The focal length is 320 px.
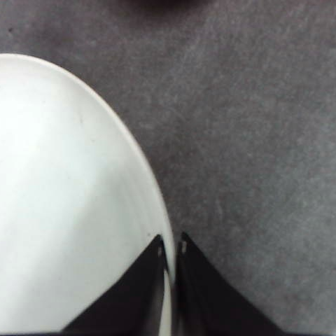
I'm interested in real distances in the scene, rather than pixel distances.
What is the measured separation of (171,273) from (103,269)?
44mm

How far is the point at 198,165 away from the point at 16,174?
3.83 inches

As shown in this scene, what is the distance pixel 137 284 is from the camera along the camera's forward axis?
8.8 centimetres

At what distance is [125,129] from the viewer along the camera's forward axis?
0.456 ft

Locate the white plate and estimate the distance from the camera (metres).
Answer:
(30,210), 0.166 metres

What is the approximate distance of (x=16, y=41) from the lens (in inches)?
7.05

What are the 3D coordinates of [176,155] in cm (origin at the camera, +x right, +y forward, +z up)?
(0.4, 14.7, 0.6)

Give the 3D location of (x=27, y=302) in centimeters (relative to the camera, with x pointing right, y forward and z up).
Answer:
(-7.1, 16.4, -6.9)

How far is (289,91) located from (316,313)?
0.09 m

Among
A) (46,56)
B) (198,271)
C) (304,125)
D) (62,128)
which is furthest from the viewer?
(46,56)

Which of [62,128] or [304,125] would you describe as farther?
[62,128]

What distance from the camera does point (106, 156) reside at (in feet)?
0.47

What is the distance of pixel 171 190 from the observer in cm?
14.8

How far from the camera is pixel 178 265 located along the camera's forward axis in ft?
0.36

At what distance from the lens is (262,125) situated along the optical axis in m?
0.14

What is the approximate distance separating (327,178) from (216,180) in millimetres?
45

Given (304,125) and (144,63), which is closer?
(304,125)

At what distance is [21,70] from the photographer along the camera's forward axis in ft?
0.51
